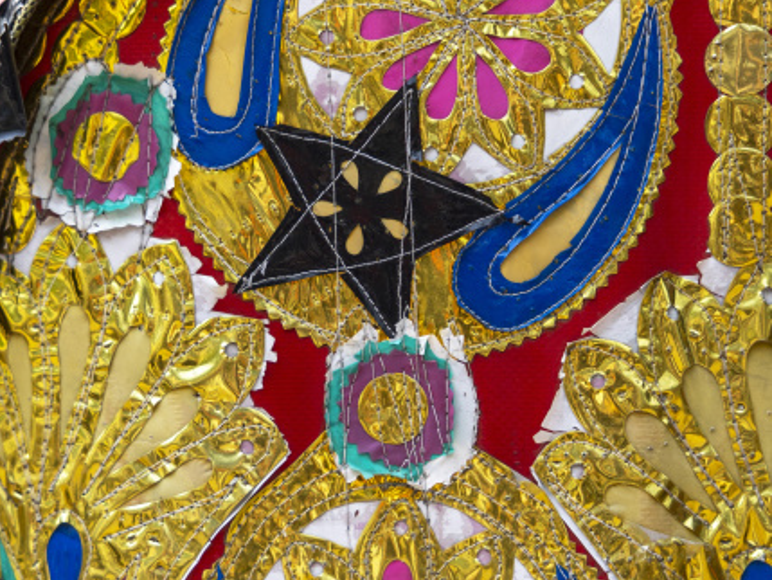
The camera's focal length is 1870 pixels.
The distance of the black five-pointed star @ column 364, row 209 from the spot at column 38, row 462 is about 12.7 centimeters.
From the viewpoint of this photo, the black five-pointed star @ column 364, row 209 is 57.3 centimeters away.
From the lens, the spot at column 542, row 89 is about 57.0 centimeters away.
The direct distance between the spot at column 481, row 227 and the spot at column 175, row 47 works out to 10.9 centimeters.
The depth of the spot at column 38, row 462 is 57.7 centimeters.
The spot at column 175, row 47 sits 57.3 centimeters from the camera.
